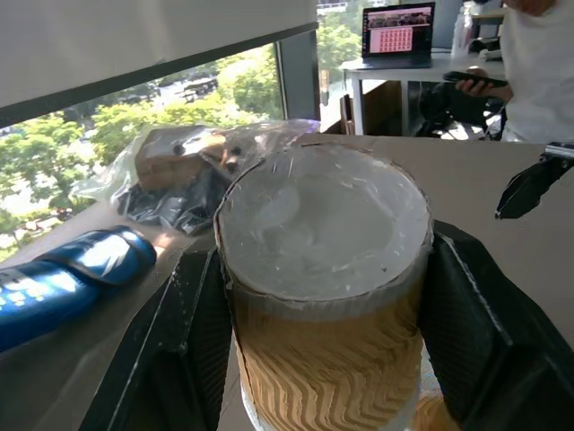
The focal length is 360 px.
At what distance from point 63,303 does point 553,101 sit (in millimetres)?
1132

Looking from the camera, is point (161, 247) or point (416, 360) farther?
point (161, 247)

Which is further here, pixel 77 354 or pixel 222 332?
pixel 77 354

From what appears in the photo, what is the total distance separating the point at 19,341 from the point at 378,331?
14.45 inches

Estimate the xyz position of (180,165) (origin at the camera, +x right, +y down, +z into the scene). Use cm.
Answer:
(-15.7, -7.5, 51.4)

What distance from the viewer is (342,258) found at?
7.6cm

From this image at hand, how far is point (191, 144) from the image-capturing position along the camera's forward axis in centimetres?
53.7

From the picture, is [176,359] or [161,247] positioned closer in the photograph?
[176,359]

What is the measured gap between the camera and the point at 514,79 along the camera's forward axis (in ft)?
3.052

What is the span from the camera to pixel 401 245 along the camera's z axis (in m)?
0.075

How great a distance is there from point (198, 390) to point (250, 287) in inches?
0.83

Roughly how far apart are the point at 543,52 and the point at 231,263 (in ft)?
3.718

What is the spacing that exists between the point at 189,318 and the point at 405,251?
0.147 feet

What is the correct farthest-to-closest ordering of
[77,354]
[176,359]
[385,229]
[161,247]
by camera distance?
[161,247] > [77,354] > [385,229] > [176,359]

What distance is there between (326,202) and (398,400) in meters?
0.056

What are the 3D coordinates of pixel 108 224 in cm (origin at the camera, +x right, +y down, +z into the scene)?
(-27.2, 1.1, 53.2)

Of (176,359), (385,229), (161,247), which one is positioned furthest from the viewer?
(161,247)

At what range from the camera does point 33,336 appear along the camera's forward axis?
0.327 metres

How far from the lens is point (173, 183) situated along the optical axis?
0.516 meters

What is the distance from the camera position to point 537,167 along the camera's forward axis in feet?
0.735

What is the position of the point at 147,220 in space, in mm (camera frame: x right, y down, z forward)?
(-202, 5, 506)

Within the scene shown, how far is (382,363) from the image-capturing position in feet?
0.270

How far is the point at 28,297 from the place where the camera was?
0.318 meters
